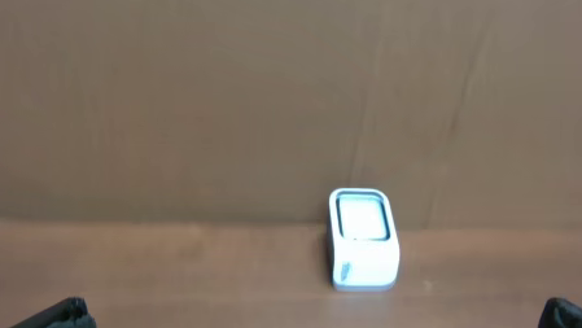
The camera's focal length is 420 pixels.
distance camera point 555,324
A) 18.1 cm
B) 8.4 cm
B
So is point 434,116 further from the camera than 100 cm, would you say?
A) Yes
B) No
B
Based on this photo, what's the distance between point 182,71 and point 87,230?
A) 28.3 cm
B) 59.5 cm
A
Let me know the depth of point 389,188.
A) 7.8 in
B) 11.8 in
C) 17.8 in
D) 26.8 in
D
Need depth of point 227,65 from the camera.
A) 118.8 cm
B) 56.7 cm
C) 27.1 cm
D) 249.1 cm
B
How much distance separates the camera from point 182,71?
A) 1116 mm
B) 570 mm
B
